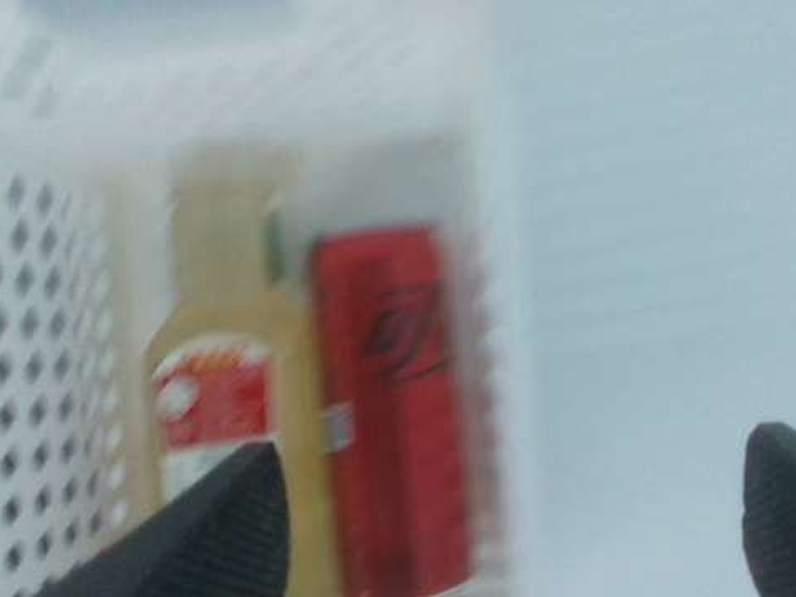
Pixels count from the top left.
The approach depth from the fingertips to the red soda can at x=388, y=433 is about 13 cm.
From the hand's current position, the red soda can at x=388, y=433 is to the left.
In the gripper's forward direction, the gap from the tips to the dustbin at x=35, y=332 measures 15 cm.
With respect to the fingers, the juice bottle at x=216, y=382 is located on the left.
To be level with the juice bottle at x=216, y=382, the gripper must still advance 13 cm.
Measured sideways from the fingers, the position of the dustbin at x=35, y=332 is 17 cm left.
